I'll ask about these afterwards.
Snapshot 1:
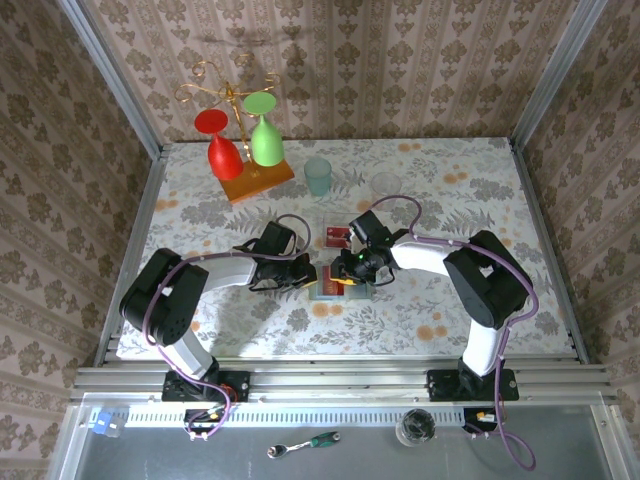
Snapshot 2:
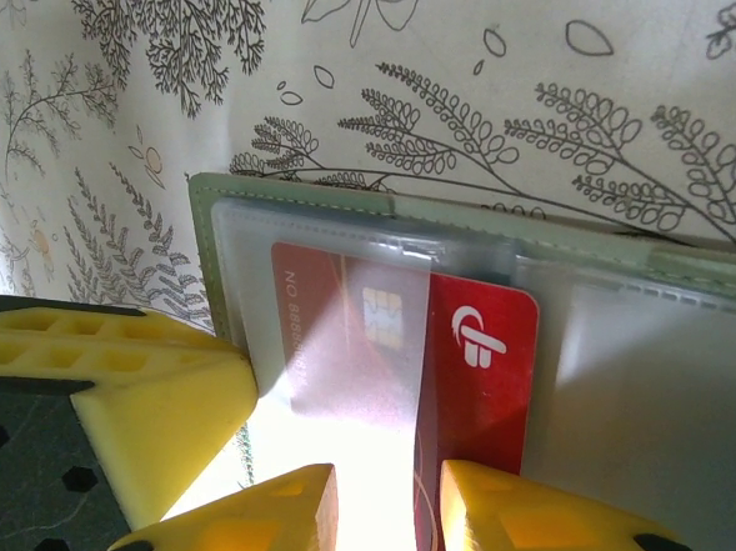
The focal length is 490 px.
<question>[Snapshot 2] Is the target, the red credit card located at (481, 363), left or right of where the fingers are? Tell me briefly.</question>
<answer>Right, that's it.</answer>
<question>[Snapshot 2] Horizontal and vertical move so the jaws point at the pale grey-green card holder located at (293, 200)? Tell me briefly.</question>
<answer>About 2.0 cm to the left and 4.6 cm up.</answer>
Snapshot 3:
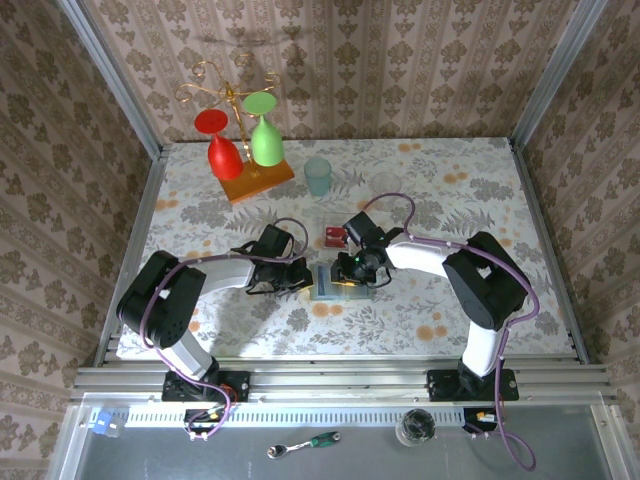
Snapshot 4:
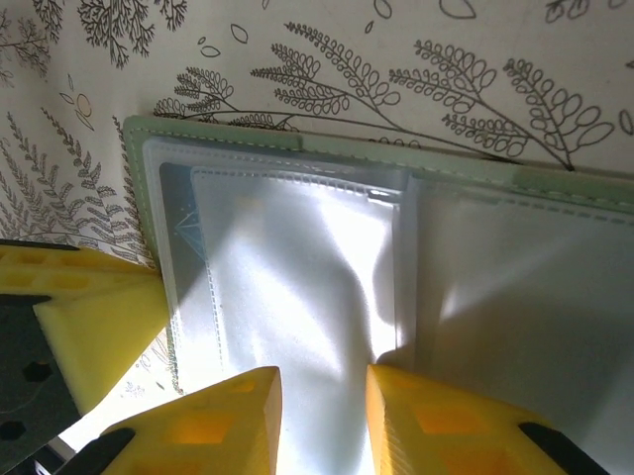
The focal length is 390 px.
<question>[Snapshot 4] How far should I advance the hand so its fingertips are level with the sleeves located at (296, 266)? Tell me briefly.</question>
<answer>The sleeves located at (296, 266) is 1.5 cm ahead.</answer>
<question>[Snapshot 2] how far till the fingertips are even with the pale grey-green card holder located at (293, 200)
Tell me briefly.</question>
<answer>Something like 3.5 cm.</answer>
